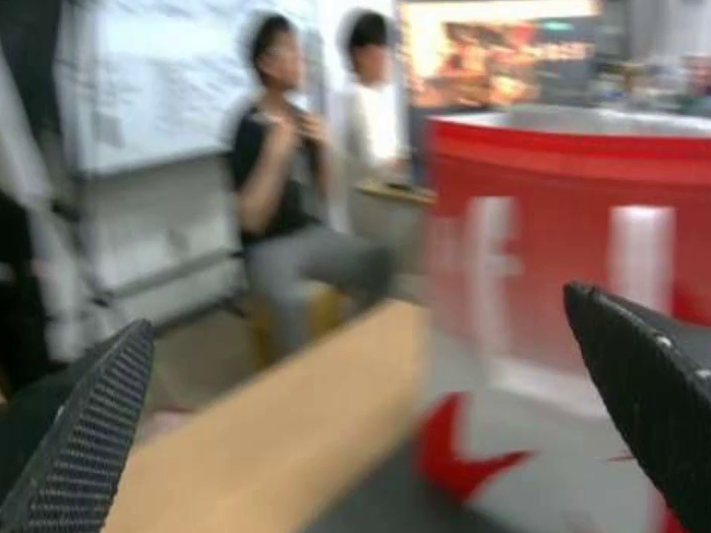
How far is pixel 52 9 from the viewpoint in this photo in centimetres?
97.8

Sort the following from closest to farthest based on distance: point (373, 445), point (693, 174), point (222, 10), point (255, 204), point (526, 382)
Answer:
point (693, 174) → point (526, 382) → point (373, 445) → point (255, 204) → point (222, 10)

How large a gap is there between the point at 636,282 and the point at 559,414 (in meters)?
0.12

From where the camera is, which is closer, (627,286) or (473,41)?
(627,286)

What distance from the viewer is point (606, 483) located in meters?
0.42

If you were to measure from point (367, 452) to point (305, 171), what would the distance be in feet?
5.02

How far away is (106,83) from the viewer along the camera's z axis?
2154mm

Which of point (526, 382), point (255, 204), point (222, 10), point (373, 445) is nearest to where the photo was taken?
point (526, 382)

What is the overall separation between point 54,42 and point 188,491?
0.83 metres

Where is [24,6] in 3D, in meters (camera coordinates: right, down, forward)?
(-0.645, -0.381, 0.909)

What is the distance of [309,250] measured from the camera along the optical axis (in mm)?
1906

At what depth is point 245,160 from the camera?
1892 millimetres

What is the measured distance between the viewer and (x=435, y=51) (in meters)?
1.52

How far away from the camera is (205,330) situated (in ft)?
8.57

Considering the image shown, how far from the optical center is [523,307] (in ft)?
1.42

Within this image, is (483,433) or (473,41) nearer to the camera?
(483,433)

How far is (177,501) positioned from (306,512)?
0.14m

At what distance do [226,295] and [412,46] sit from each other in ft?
6.19

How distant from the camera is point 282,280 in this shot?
1844 millimetres

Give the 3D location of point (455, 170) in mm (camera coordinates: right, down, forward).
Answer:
(91, -67, 470)

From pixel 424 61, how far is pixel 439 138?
1125mm

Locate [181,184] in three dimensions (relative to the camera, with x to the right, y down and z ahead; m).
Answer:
(-0.988, -0.347, 2.728)

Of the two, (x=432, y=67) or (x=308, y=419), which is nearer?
(x=308, y=419)
